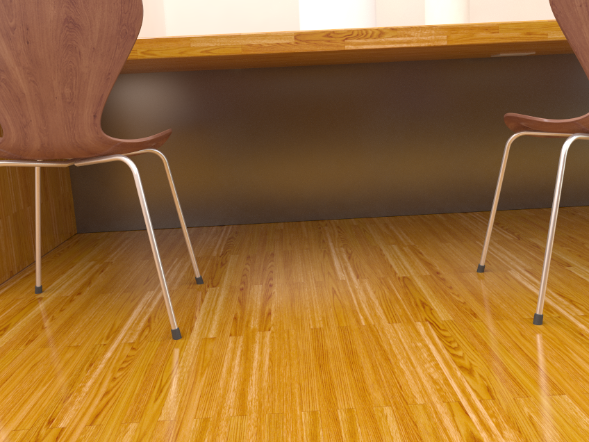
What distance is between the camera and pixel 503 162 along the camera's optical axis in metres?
1.46

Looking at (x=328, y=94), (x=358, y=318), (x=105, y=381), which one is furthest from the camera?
(x=328, y=94)

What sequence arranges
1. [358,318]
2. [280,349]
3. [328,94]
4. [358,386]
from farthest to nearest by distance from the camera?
[328,94], [358,318], [280,349], [358,386]

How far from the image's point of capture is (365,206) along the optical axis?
2.27 meters

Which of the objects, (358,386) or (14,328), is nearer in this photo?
(358,386)

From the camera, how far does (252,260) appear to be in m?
1.78

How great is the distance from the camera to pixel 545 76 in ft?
7.19

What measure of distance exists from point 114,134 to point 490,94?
1.35 metres

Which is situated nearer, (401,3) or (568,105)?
(568,105)

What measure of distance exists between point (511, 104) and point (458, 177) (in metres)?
0.32

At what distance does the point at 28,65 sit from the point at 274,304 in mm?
694

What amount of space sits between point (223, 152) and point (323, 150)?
0.36 metres

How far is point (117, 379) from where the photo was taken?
1.06 m

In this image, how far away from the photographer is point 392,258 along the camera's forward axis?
1719mm

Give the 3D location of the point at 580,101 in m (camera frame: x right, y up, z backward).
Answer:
(1.04, 0.43, -2.21)

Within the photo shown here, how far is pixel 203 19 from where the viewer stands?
7442 millimetres

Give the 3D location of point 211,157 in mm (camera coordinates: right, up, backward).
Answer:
(-299, 229, -2226)

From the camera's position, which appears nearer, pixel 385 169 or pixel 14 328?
pixel 14 328

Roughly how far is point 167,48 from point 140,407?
85 cm

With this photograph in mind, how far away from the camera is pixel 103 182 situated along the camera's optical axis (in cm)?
224

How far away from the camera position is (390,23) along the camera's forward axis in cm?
749

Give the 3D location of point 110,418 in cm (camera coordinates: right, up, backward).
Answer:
(-28, -29, -93)

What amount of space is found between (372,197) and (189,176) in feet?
2.21
